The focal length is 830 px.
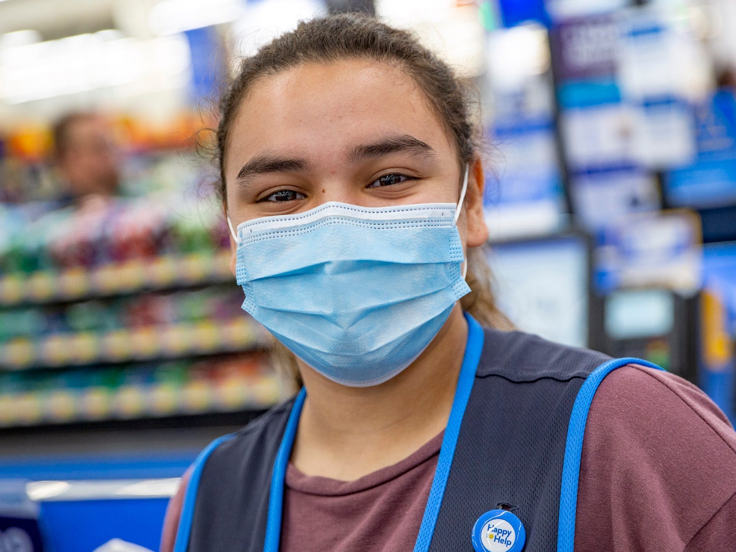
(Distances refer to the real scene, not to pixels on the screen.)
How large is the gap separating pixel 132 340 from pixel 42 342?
72cm

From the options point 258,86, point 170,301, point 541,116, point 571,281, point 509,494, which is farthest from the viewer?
point 170,301

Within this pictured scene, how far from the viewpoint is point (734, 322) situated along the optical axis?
9.86ft

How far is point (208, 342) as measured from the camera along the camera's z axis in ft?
15.7

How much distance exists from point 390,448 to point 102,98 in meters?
16.5

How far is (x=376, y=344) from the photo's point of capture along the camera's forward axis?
1.23 meters

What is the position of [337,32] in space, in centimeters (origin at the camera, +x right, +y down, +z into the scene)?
(-5, -40, 134)

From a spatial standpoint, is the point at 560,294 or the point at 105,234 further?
the point at 105,234

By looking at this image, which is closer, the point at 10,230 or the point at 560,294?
the point at 560,294

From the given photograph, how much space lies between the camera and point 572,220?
386 cm

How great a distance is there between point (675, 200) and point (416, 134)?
299cm

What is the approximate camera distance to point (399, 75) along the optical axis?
4.27 ft

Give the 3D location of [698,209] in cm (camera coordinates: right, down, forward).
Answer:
(146, -30, 368)

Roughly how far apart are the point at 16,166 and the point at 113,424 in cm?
779

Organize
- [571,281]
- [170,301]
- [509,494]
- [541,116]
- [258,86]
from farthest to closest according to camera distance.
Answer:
[170,301] > [541,116] > [571,281] > [258,86] > [509,494]

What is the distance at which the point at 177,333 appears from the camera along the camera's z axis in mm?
4850

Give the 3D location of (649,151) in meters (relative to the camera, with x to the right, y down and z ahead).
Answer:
(1.32, -0.59, 3.92)

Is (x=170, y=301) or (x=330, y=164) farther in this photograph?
(x=170, y=301)

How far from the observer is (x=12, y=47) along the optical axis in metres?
14.8

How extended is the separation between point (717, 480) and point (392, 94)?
70cm

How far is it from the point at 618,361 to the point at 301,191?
1.73 ft

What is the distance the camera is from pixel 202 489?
142 cm

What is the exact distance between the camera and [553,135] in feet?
13.1
